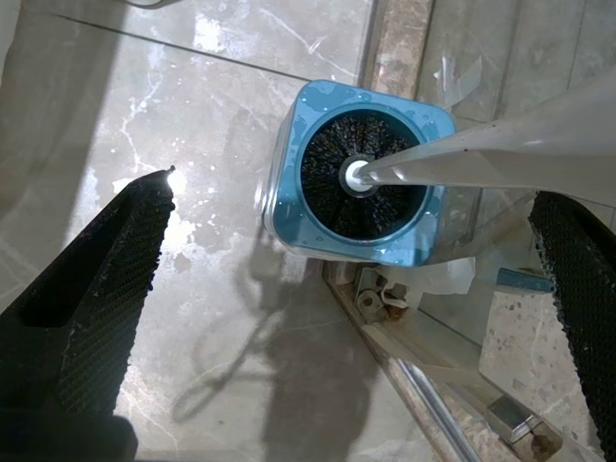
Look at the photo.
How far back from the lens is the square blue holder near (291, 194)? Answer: The depth is 0.29 m.
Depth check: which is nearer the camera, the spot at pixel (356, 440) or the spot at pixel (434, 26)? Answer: The spot at pixel (434, 26) is closer to the camera.
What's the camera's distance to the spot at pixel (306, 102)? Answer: I'd estimate 0.29 m.
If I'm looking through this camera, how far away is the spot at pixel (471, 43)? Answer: Looks like 0.44 m.
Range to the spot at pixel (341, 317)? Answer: Around 0.48 m.
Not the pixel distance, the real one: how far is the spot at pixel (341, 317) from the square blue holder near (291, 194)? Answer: I'd say 0.22 m.
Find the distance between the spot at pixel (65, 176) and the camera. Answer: 0.43 m from the camera.
